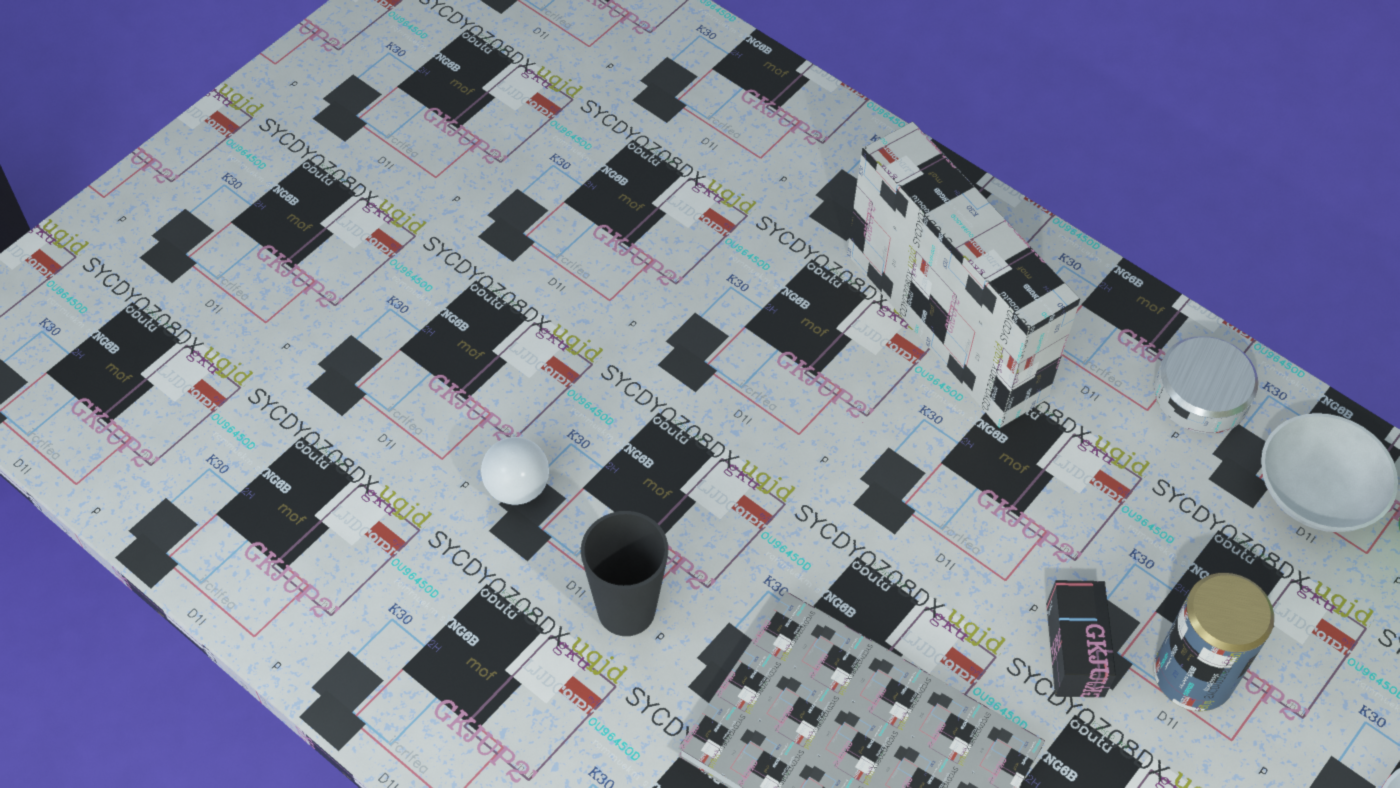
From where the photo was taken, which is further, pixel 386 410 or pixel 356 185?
pixel 356 185

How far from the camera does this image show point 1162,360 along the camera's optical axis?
1658 mm

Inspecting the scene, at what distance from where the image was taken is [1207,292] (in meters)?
2.49

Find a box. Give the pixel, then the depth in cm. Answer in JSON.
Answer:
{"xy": [1080, 639], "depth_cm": 149.9}

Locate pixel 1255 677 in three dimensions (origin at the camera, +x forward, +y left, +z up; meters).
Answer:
(1.533, -0.450, -0.230)

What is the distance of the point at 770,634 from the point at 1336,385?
1184mm

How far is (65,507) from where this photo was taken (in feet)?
5.24

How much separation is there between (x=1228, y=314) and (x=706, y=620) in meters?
1.18

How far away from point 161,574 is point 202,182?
1.354 feet

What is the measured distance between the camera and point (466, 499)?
1.61 m

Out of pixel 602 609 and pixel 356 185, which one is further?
pixel 356 185

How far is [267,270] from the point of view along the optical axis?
1730 mm

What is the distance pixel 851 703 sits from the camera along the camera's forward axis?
149.5cm

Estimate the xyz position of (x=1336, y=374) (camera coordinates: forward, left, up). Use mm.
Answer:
(2423, -816, 25)

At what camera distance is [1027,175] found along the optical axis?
258.8 centimetres

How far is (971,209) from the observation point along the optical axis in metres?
1.59

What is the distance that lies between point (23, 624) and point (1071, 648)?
1.29 meters

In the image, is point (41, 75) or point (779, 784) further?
point (41, 75)
